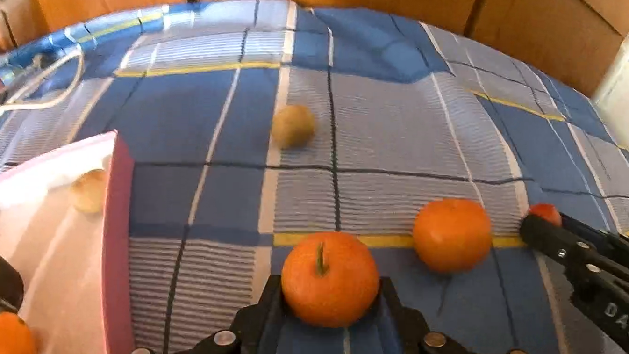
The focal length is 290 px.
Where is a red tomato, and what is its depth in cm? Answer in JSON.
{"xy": [544, 210], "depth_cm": 14.1}
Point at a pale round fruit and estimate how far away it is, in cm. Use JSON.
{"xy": [292, 128], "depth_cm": 16.1}
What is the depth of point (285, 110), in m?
0.161
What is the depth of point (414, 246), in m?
0.133
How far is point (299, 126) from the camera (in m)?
0.161
